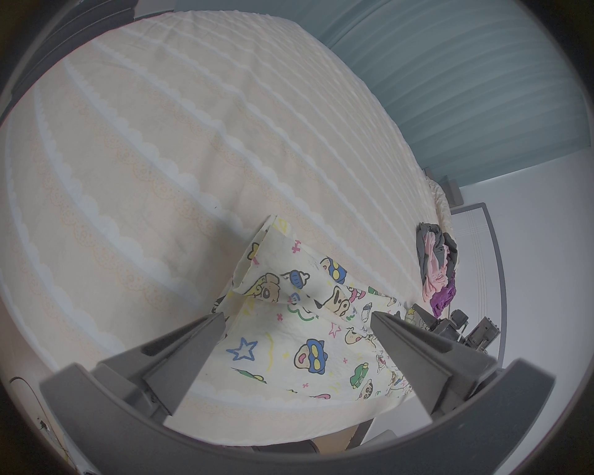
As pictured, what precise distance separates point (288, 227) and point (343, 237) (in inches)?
4.53

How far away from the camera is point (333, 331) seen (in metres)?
0.184

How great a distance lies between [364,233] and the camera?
0.946ft

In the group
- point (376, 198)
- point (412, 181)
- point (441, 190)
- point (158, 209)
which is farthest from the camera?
point (441, 190)

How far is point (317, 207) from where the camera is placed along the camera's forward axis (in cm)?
22.8

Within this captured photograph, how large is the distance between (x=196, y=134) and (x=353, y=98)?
23.95 inches

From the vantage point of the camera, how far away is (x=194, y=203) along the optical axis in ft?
0.438

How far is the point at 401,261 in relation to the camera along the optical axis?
0.378 metres

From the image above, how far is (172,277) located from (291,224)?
0.138 meters

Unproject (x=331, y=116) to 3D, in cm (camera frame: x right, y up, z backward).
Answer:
(8.2, 28.7, -32.0)

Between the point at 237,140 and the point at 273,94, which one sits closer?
the point at 237,140

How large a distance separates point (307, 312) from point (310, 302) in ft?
0.070

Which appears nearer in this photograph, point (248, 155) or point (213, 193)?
point (213, 193)

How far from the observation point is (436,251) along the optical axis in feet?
1.614

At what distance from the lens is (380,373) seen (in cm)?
22.8

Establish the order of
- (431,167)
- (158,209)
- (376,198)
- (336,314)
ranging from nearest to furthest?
(158,209), (336,314), (376,198), (431,167)

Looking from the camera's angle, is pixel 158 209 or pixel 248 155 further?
pixel 248 155

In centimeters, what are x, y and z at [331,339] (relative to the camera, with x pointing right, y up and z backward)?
(4.3, -12.9, -18.0)

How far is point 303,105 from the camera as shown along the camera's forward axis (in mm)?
266

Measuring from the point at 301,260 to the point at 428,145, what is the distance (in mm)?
1675

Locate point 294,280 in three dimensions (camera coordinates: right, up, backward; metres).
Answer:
(-0.003, -0.038, -0.138)

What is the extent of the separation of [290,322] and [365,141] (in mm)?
480

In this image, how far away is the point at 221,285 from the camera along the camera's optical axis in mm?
136
